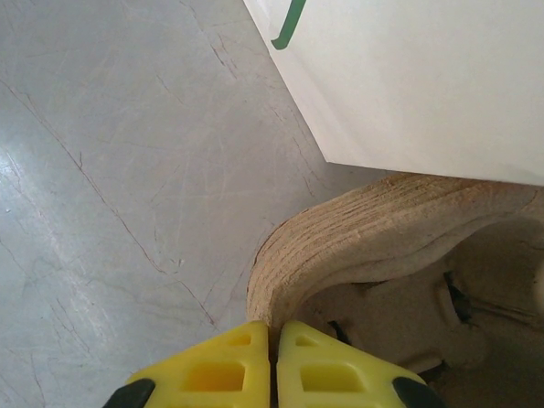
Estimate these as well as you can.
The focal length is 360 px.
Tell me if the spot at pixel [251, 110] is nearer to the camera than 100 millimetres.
no
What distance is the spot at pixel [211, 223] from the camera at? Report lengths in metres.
0.171 metres
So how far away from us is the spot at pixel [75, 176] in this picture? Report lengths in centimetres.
16.2 centimetres
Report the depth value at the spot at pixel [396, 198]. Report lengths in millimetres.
91 millimetres
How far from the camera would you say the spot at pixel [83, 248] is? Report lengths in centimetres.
16.7 centimetres
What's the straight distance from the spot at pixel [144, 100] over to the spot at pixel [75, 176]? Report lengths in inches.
1.8 inches
